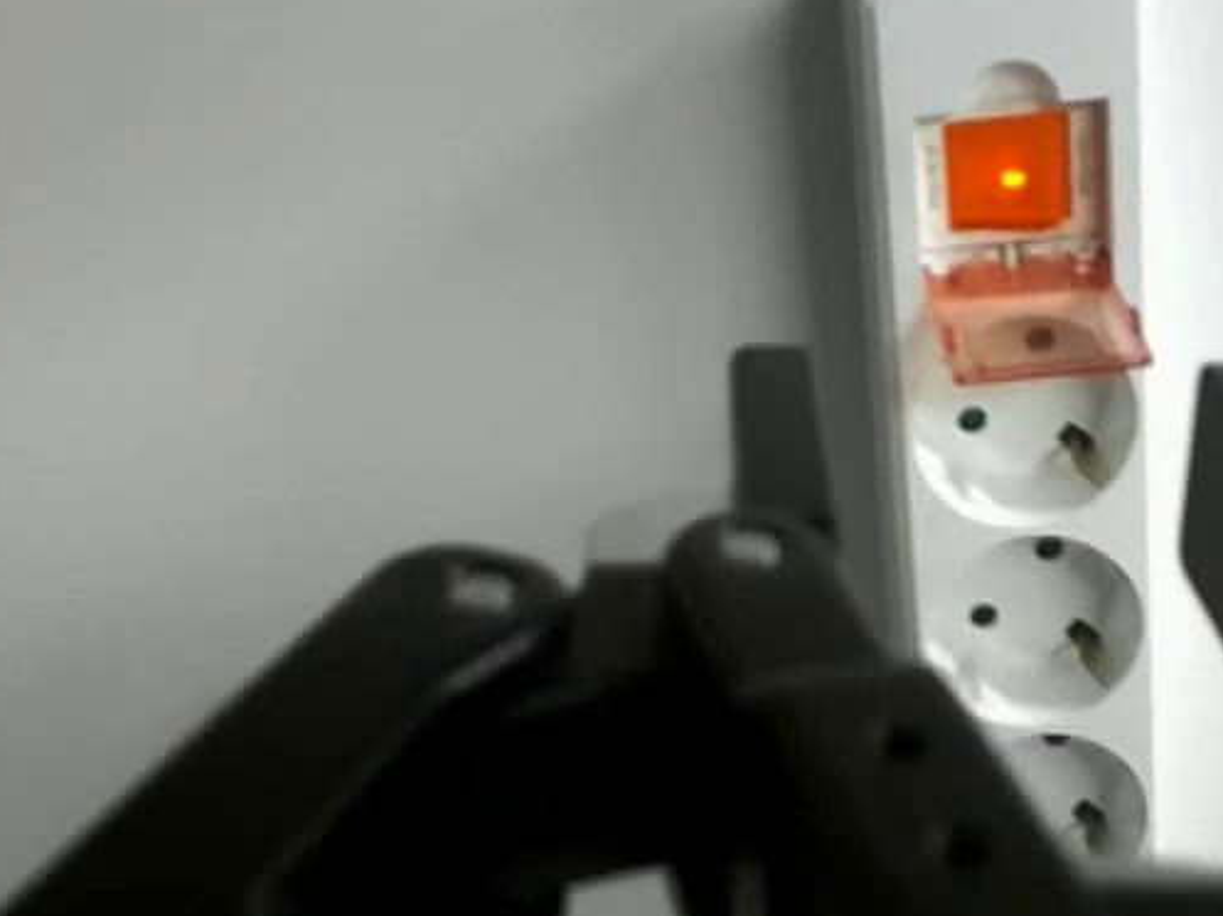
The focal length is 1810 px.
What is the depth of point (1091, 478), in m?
0.35
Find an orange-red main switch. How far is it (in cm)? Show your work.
Location: (1000, 148)
Edges: (946, 169), (1071, 169)
Apparent size = 1071 - 946 = 125 px
Real size ≈ 2.3 cm
Distance from the camera = focal length * real size / apparent size = 1810 * 2.3 / 125 = 33.3 cm
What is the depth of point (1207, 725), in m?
0.39
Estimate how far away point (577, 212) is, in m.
0.35
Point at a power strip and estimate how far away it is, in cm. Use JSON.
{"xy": [987, 8], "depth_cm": 30.8}
